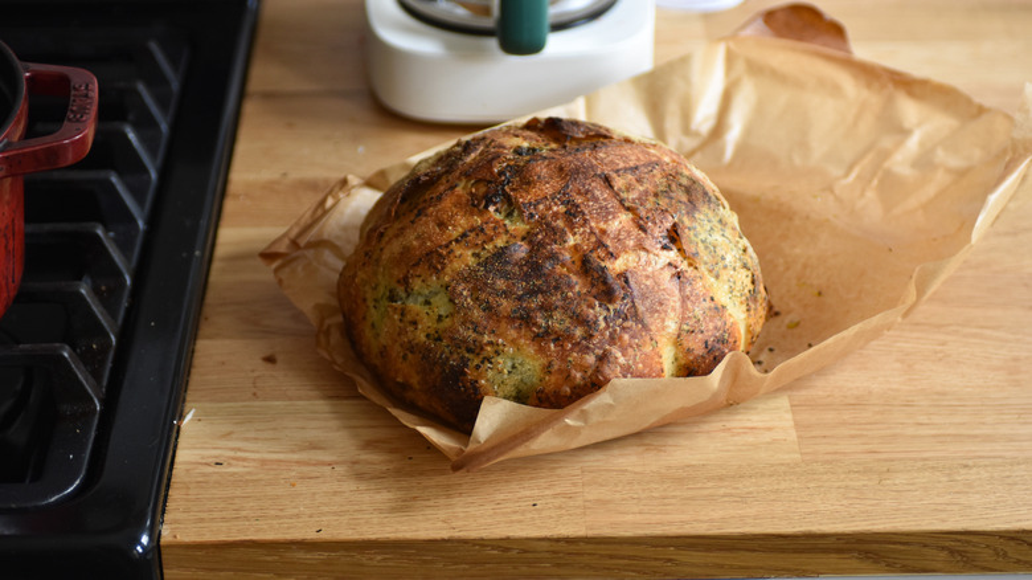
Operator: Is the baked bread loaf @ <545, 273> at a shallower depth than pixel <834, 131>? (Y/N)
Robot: Y.
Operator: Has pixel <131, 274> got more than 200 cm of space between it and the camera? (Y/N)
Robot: N.
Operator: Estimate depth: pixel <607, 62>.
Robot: 104.4 cm.
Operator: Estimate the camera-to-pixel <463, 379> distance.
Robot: 80.3 cm.
